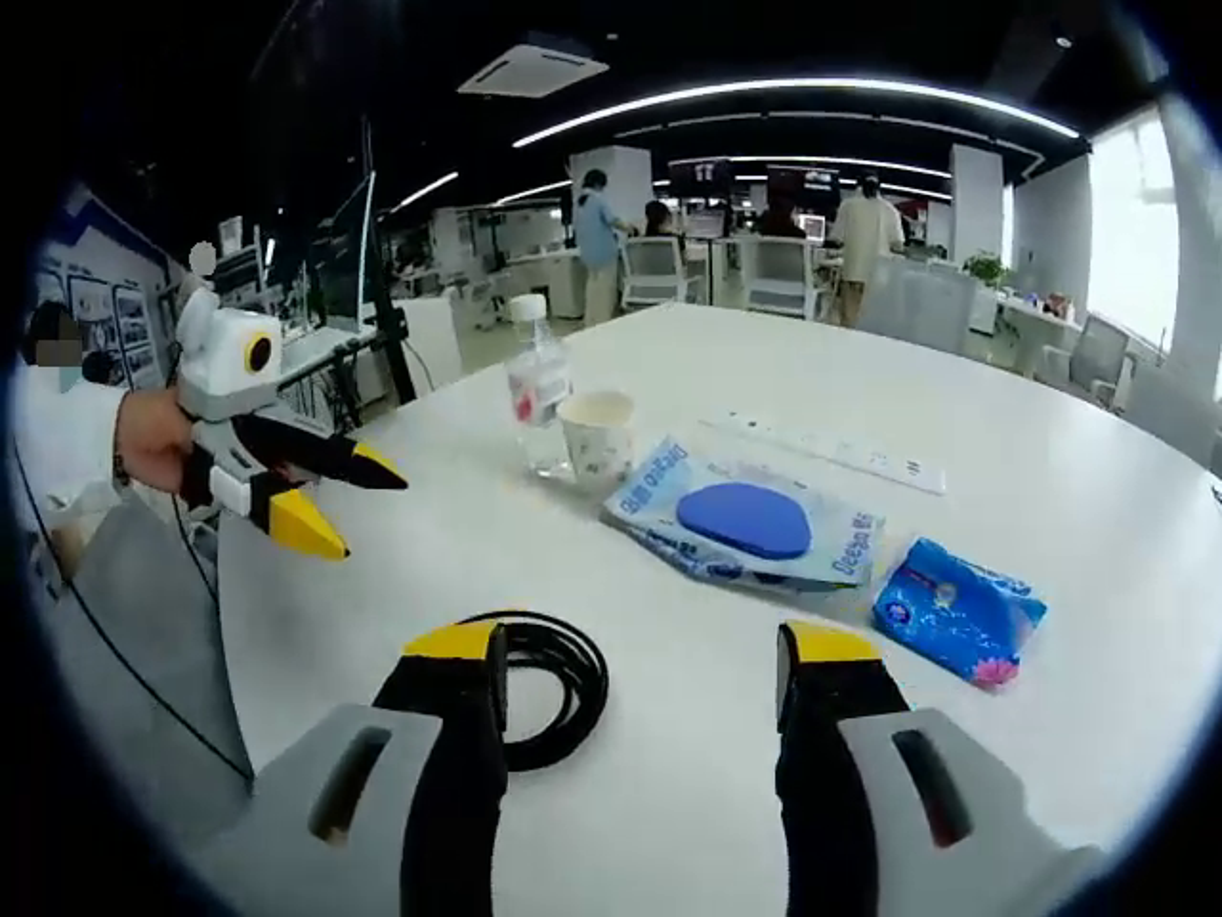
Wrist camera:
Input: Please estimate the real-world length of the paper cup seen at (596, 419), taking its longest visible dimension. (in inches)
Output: Best guess, 3.5 in.
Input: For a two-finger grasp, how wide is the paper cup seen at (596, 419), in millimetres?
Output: Approximately 53 mm.
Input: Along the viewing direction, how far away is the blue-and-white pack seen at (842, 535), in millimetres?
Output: 266 mm or so.
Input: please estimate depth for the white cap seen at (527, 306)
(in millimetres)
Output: About 326 mm from the camera.
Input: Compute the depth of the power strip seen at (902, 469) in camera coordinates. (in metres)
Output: Close to 0.361 m.
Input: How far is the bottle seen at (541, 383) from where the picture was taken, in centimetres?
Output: The bottle seen at (541, 383) sits about 34.5 cm away.
